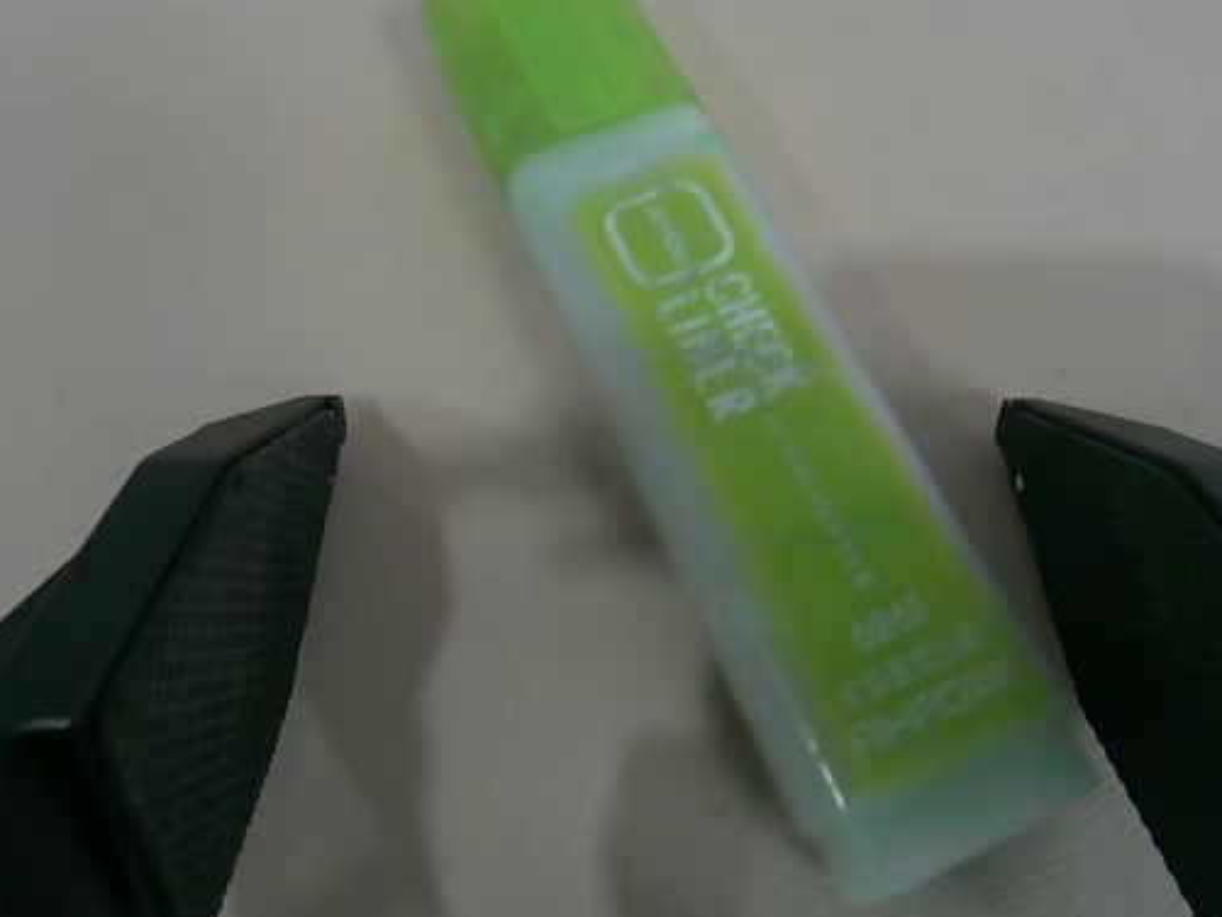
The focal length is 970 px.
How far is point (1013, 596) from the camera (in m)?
0.09
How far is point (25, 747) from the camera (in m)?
0.06
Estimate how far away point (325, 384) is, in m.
0.10
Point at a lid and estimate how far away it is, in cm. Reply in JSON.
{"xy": [554, 57], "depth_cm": 10.2}
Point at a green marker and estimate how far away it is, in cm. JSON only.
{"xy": [906, 713], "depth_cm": 7.7}
